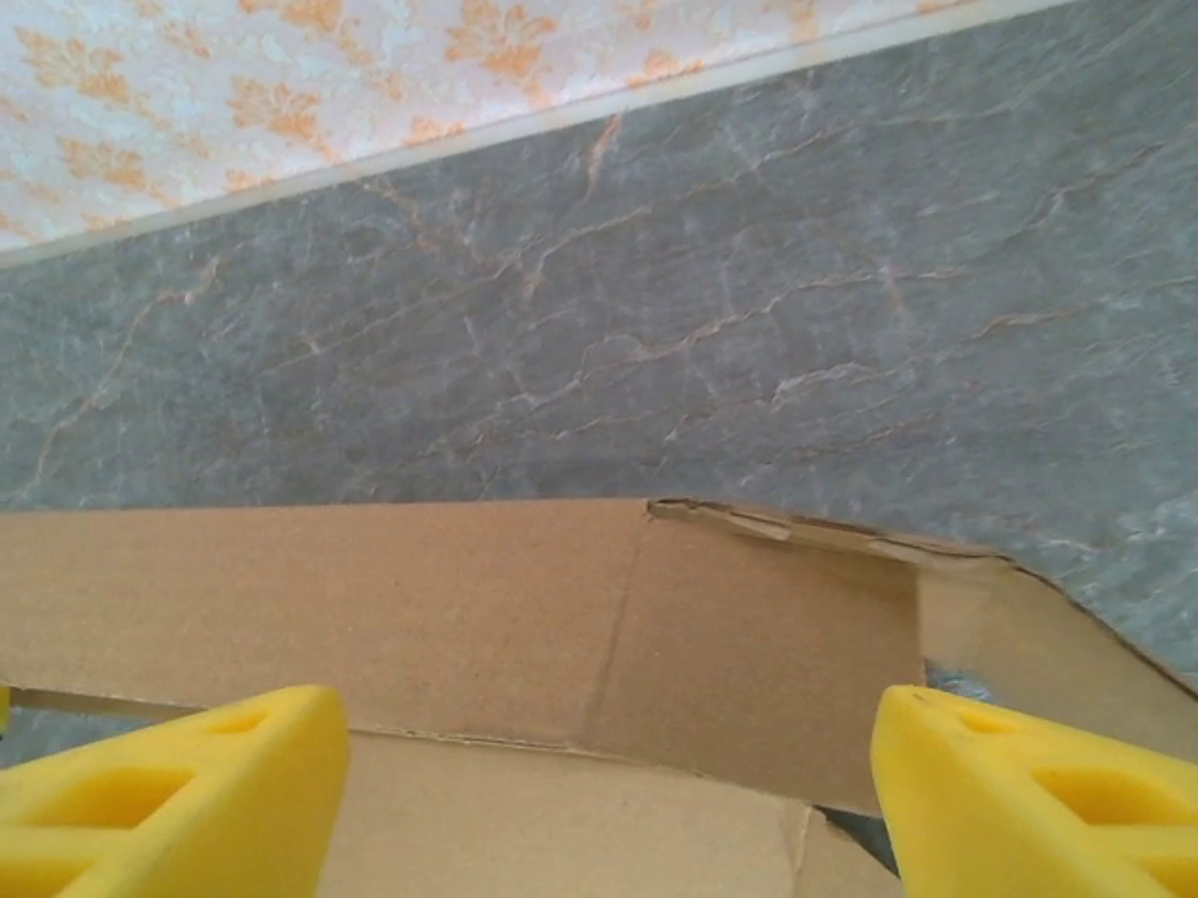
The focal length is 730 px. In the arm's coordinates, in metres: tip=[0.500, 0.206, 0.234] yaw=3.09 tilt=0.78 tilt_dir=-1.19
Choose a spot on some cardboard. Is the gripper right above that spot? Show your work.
Cardboard: at (684, 659)
Spot straight below the gripper: (687, 693)
Offset right in the picture: about -0.002 m
Offset up in the picture: about 0.005 m
Picture right, in the arm's axes = (cos(yaw), sin(yaw)) = (cos(3.09), sin(3.09)) = (-0.999, 0.052)
Picture up, in the arm's axes = (-sin(yaw), cos(yaw)) = (-0.052, -0.999)
Move = offset right * picture right + offset up * picture up = -0.002 * (-0.999, 0.052) + 0.005 * (-0.052, -0.999) = (0.002, -0.005) m
New position = tip + move = (0.500, 0.206) + (0.002, -0.005) = (0.502, 0.201) m
Distance to move = sqrt(0.002^2 + (-0.005)^2) = 0.005 m
Lined up (within 0.02 m)? 0.005 < 0.02, so yes
